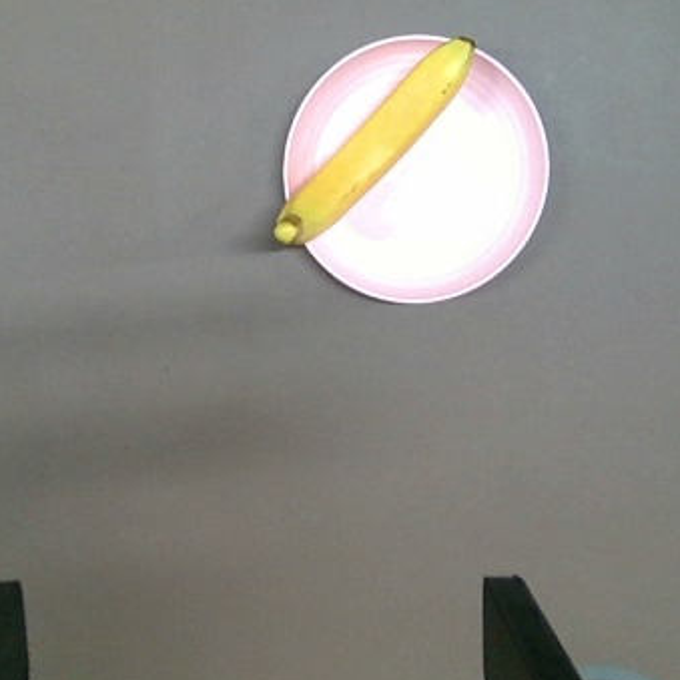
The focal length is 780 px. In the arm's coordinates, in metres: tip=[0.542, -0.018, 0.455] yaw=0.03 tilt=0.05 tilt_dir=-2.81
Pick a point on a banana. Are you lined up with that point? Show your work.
Banana: at (418, 99)
Spot straight below the gripper: (312, 308)
Offset right in the picture ≈ 0.076 m
Offset up in the picture ≈ 0.154 m
Picture right, in the arm's axes = (cos(yaw), sin(yaw)) = (cos(0.03), sin(0.03)) = (1.000, 0.030)
Picture up, in the arm's axes = (-sin(yaw), cos(yaw)) = (-0.030, 1.000)
Move = offset right × picture right + offset up × picture up = 0.076 × (1.000, 0.030) + 0.154 × (-0.030, 1.000) = (0.071, 0.156) m
Target = tip + move = (0.542, -0.018) + (0.071, 0.156) = (0.613, 0.138) m
Distance to move = √(0.071² + 0.156²) = 0.171 m
Lined up (within 0.02 m)? 0.171 ≥ 0.02, so no
